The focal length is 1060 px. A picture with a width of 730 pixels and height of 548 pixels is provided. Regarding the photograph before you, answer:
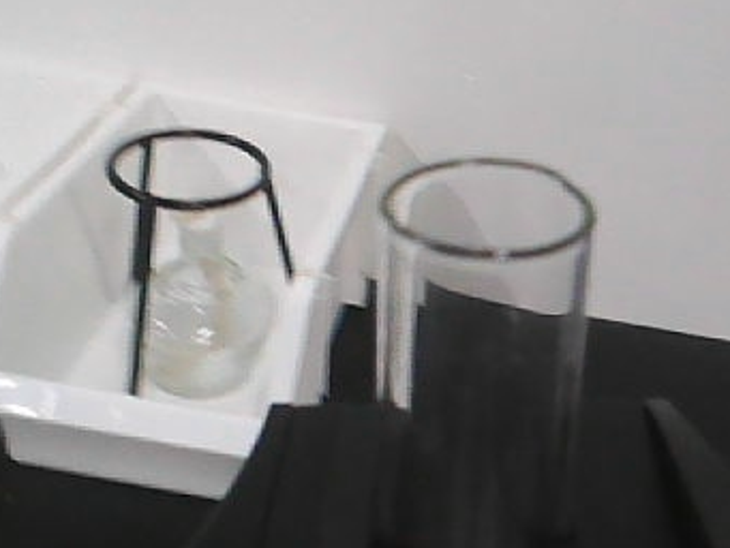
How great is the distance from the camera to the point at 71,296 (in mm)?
590

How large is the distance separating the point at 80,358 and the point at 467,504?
0.527 metres

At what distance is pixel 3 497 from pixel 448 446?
47.1 cm

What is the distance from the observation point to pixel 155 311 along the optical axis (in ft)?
1.821

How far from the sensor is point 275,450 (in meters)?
0.108

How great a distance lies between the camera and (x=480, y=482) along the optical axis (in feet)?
0.326

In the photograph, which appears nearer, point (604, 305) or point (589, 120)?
point (589, 120)

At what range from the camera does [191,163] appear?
58.1 centimetres

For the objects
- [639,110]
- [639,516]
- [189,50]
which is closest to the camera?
[639,516]

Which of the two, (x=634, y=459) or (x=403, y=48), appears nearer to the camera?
(x=634, y=459)

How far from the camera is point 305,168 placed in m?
0.649

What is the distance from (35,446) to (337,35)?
0.905 feet

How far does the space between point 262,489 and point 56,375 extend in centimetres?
49.7

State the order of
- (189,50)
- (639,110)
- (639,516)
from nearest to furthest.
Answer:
(639,516) → (639,110) → (189,50)

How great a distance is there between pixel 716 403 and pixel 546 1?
0.255m

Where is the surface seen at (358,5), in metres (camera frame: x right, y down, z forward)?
(-0.004, -0.156, 0.608)

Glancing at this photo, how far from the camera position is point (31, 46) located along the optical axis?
666 millimetres

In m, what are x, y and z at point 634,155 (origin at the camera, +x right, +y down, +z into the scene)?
(0.161, -0.071, 0.621)

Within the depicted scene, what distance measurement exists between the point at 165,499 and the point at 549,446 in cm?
45.6

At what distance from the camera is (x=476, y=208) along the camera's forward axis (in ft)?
0.359

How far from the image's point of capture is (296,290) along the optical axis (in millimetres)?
494

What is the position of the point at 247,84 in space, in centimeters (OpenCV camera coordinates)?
(-7.2, -11.6, 64.9)

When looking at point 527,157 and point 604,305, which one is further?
point 604,305
